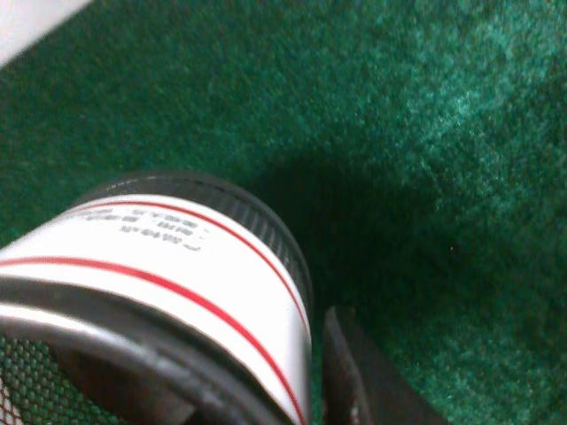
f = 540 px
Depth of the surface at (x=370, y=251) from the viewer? Depth: 251 millimeters.
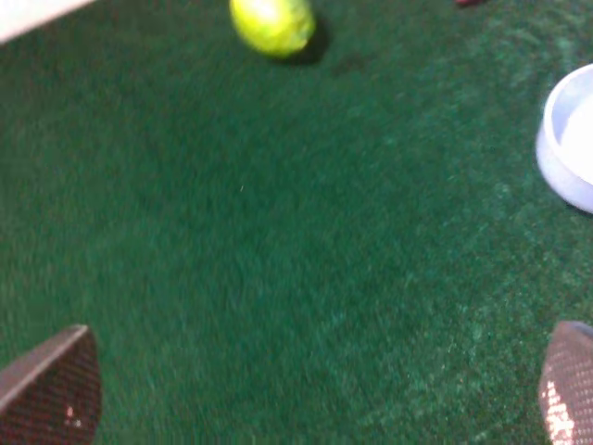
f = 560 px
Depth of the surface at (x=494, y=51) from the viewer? Depth: 510 millimeters.
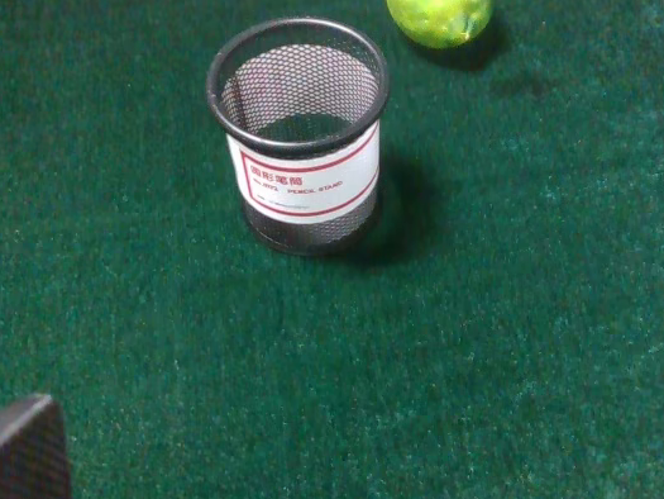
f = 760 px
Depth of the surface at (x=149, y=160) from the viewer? Depth: 475 millimeters.
